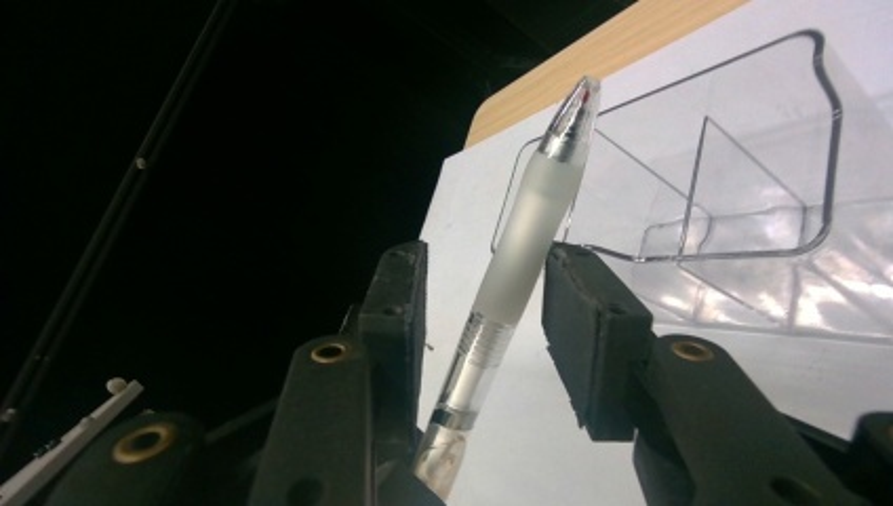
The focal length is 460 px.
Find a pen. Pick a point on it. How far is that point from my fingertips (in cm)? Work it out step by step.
Where the fingertips would meet: at (481, 279), depth: about 11.2 cm
Pen: at (521, 262), depth: about 9.9 cm
Forward = object depth - fingertip depth = 9.9 - 11.2 = -1.3 cm
Right of the fingertips: about 0.7 cm
Down from the fingertips: about -0.4 cm
Total distance = sqrt(forward^2 + right^2 + down^2) = sqrt((-1.3)^2 + 0.7^2 + (-0.4)^2) = 1.5 cm
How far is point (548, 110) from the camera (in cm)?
42.0
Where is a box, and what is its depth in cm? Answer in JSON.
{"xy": [736, 159], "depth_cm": 17.6}
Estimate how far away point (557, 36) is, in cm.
140.7
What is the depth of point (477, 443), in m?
0.329
